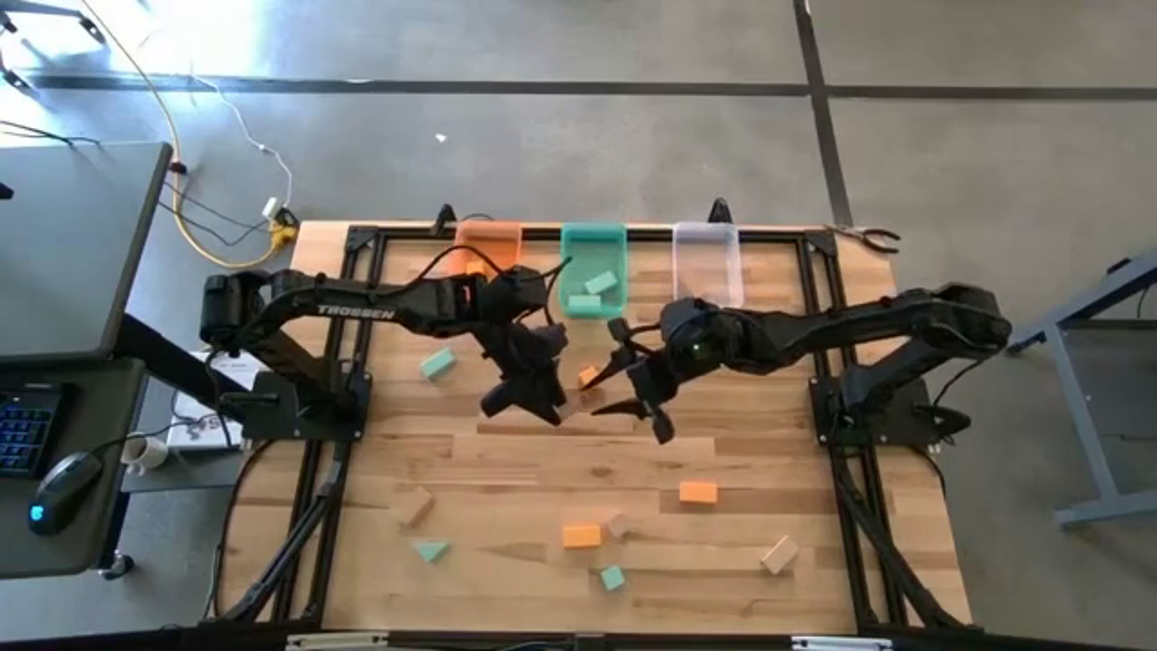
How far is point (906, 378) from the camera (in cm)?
81.7
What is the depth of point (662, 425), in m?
0.764
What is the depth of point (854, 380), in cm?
89.5
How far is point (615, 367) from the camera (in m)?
0.782
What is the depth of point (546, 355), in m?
0.790
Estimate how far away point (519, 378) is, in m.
0.773
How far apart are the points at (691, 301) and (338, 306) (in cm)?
42.7
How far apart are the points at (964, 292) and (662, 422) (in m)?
0.402
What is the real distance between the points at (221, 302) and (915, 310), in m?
0.807
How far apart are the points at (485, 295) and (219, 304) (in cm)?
31.3
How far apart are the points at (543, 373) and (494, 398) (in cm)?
11.5
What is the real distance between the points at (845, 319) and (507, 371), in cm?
44.9
